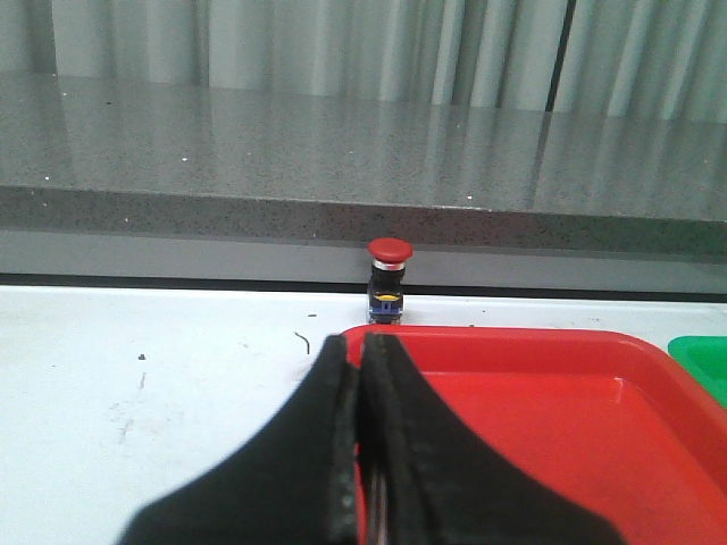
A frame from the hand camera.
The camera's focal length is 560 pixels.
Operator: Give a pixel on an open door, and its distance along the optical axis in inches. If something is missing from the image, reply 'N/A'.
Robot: N/A
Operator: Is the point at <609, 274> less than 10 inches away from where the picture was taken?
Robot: Nope.
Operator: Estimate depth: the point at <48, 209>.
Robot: 19.5 inches.
